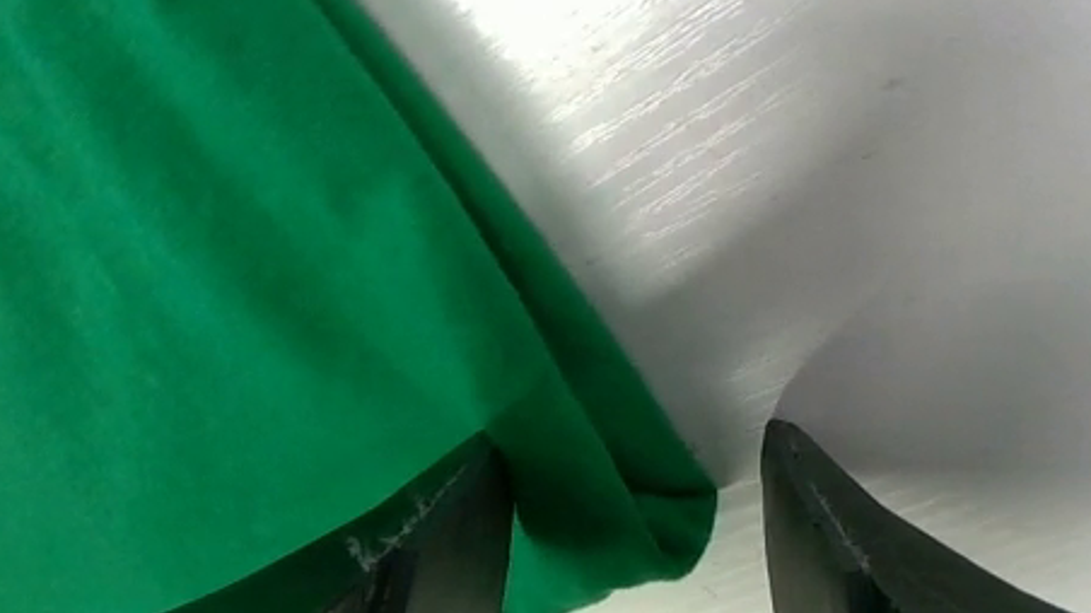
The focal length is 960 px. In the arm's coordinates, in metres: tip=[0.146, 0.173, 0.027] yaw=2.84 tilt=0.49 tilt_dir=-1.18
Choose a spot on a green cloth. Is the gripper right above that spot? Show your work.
Green cloth: pixel (220, 281)
Where the gripper would land: (647, 441)
Offset right in the picture ≈ -0.069 m
Offset up in the picture ≈ 0.023 m
Picture right, in the arm's axes = (cos(yaw), sin(yaw)) = (cos(2.84), sin(2.84)) = (-0.955, 0.297)
Picture up, in the arm's axes = (-sin(yaw), cos(yaw)) = (-0.297, -0.955)
Move = offset right × picture right + offset up × picture up = -0.069 × (-0.955, 0.297) + 0.023 × (-0.297, -0.955) = (0.059, -0.042) m
Target = tip + move = (0.146, 0.173) + (0.059, -0.042) = (0.205, 0.131) m
Distance to move = √(0.059² + (-0.042)²) = 0.072 m
Lined up (within 0.02 m)? 0.072 ≥ 0.02, so no
